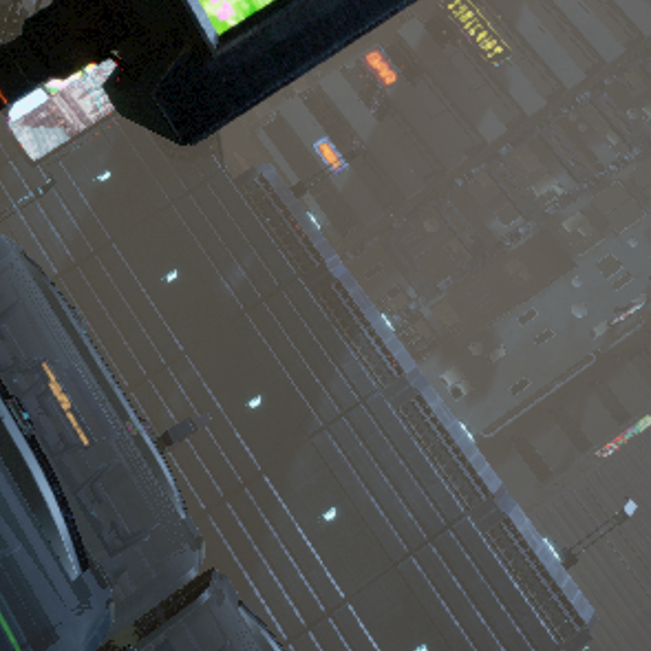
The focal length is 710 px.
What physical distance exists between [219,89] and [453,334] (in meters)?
47.5

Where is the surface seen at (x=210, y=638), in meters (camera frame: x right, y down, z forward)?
(-4.83, 12.51, 29.71)

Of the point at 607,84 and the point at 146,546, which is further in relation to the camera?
the point at 607,84

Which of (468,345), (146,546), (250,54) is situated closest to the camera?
(250,54)

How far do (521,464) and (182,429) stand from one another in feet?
104

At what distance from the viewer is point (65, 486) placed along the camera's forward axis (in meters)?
13.0

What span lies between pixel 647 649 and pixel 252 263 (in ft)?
99.3

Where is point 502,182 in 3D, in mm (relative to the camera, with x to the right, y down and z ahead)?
(10439, -8878, 43916)

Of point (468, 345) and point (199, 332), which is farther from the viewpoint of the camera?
point (468, 345)

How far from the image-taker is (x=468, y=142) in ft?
141

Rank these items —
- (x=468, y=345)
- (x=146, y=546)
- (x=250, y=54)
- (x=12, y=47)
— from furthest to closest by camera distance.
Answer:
(x=468, y=345) → (x=146, y=546) → (x=12, y=47) → (x=250, y=54)

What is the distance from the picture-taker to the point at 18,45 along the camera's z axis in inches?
134

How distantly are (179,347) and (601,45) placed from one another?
32.4 m

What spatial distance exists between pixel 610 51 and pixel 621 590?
101 feet

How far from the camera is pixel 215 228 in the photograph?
31.3m

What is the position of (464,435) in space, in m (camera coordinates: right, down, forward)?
(5.75, 4.56, 32.25)

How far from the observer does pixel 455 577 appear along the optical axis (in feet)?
101

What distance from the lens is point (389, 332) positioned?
106 ft

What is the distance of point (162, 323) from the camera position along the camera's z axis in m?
30.5

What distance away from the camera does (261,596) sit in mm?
30000

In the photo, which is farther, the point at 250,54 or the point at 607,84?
the point at 607,84

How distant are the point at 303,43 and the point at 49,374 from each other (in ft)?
38.6

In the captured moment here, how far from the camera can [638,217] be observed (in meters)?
46.6
